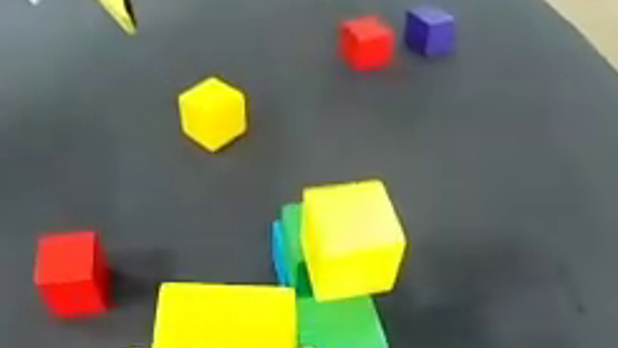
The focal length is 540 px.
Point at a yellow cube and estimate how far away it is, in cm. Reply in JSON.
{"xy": [356, 243], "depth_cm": 17.5}
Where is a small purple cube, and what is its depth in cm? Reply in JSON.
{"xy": [430, 29], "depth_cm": 40.5}
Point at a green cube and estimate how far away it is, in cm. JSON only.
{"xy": [344, 331], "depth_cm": 18.1}
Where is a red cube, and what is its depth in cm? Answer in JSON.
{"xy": [69, 268], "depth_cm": 24.5}
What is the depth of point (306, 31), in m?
0.46
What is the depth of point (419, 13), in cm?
41.6
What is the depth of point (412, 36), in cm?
42.8
